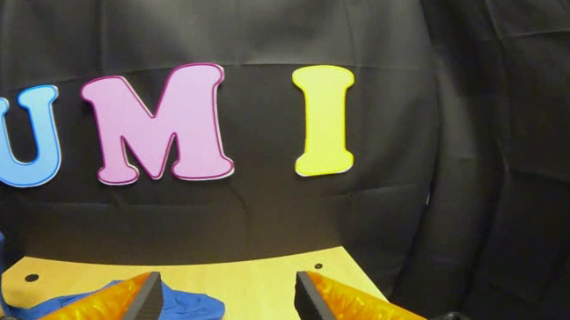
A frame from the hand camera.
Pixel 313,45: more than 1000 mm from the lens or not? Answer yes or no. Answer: No.
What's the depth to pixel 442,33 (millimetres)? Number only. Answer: 733
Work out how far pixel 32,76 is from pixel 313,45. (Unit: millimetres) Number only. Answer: 769
